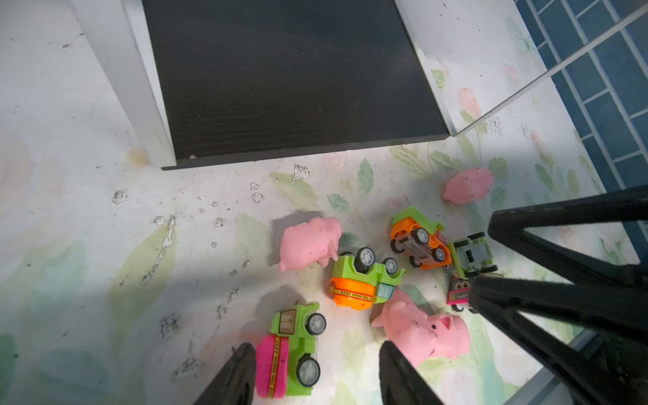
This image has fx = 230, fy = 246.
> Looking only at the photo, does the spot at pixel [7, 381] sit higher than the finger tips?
no
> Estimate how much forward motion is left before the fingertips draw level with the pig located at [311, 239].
~59 mm
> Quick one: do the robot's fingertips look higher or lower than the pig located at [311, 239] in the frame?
lower
